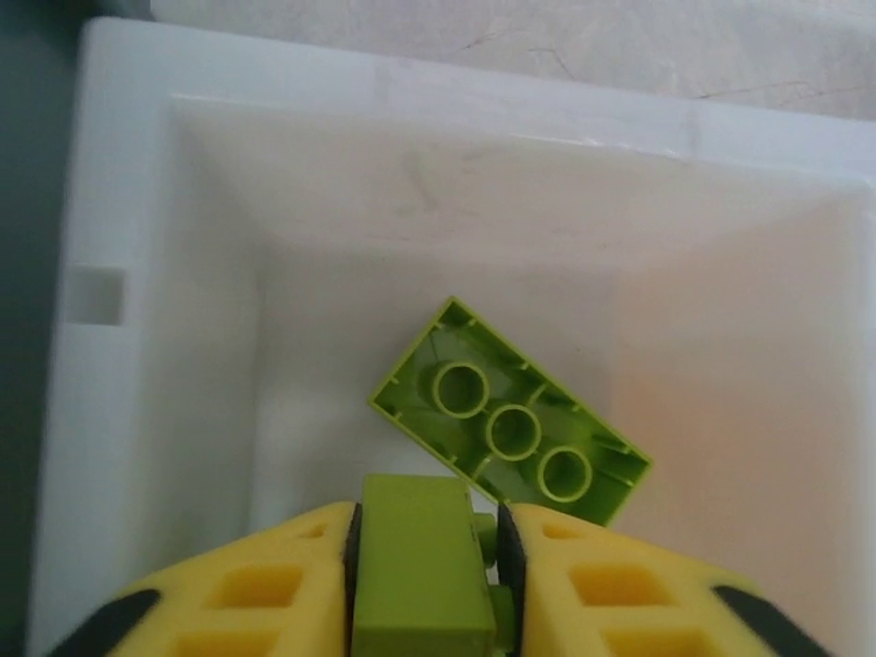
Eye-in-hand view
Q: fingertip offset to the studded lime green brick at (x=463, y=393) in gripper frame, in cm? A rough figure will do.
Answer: 1 cm right, 0 cm up, 4 cm forward.
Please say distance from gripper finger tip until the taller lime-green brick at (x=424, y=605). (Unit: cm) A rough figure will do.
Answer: Approx. 2 cm.
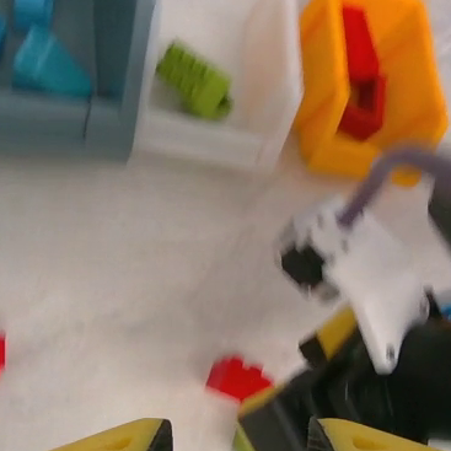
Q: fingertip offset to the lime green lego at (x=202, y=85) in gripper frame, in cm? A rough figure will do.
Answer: 3 cm left, 3 cm up, 30 cm forward.
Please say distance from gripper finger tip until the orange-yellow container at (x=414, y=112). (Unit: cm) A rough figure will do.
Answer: Approx. 44 cm.
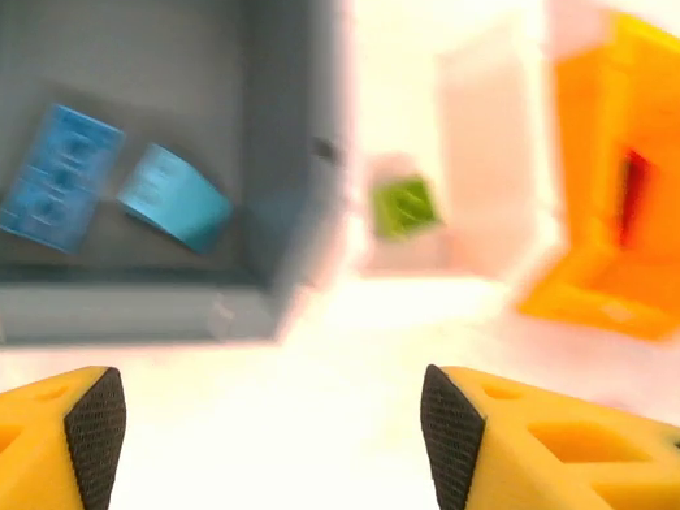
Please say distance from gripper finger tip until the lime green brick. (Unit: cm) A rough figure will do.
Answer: Approx. 22 cm.
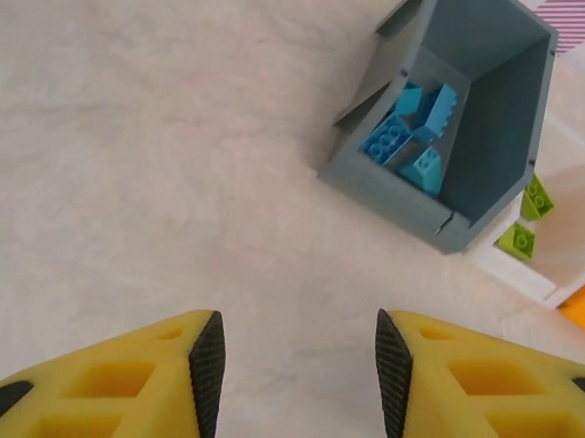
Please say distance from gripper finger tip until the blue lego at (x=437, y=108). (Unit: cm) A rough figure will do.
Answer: Approx. 42 cm.
